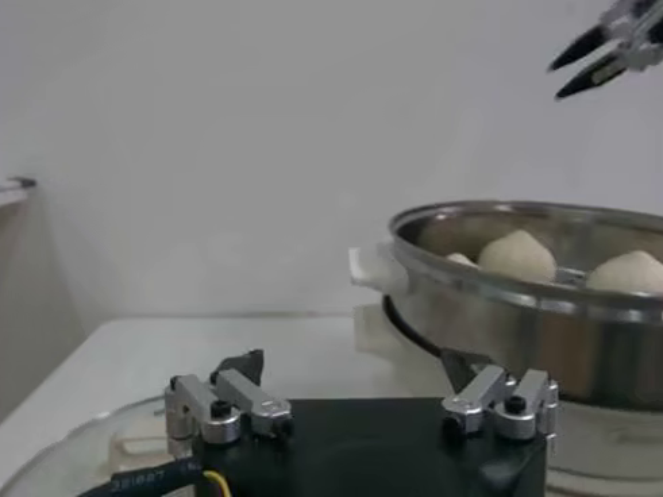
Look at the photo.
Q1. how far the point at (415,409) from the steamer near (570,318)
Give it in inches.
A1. I'd say 5.4 inches.

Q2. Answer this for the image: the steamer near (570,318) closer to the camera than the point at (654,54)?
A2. yes

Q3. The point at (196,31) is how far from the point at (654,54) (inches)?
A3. They're about 20.8 inches apart.

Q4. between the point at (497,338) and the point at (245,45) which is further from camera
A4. The point at (245,45) sits farther back.

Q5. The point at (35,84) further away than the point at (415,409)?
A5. yes

